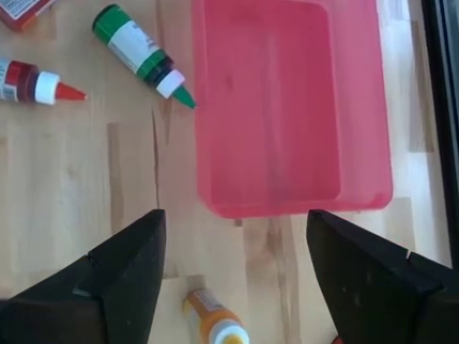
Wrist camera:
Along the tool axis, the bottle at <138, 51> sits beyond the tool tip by 24 centimetres.
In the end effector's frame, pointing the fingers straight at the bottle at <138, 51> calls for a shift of 8 centimetres left and 5 centimetres up.
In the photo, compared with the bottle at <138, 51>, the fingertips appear lower.
